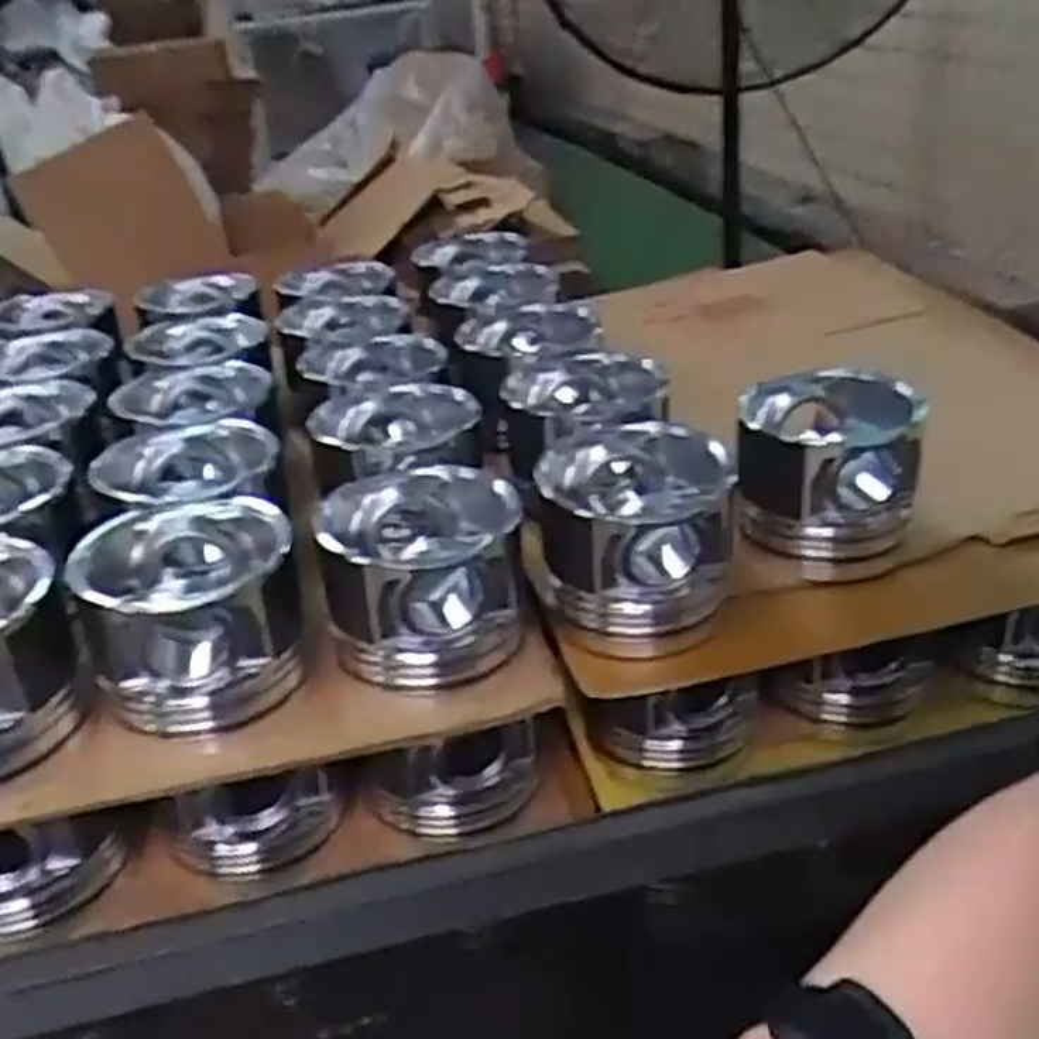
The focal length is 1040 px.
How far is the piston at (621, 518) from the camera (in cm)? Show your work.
Endpoints: (634, 422), (634, 641)
True span ≈ 13.4 cm
Span in pixels = 641 - 422 = 219 px
Distance from the camera = focal length × true span / span in pixels = 1040 × 13.4 / 219 = 63.6 cm
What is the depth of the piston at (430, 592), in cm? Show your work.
Endpoints: (418, 467), (418, 691)
True span ≈ 12.9 cm
Span in pixels = 691 - 467 = 224 px
Distance from the camera = focal length × true span / span in pixels = 1040 × 12.9 / 224 = 59.9 cm
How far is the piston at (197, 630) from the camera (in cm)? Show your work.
Endpoints: (64, 584), (300, 584)
True span ≈ 13.2 cm
Span in pixels = 300 - 64 = 236 px
Distance from the camera = focal length × true span / span in pixels = 1040 × 13.2 / 236 = 58.2 cm
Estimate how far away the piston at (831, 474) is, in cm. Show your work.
Endpoints: (831, 368), (831, 580)
True span ≈ 13.6 cm
Span in pixels = 580 - 368 = 212 px
Distance from the camera = focal length × true span / span in pixels = 1040 × 13.6 / 212 = 66.7 cm
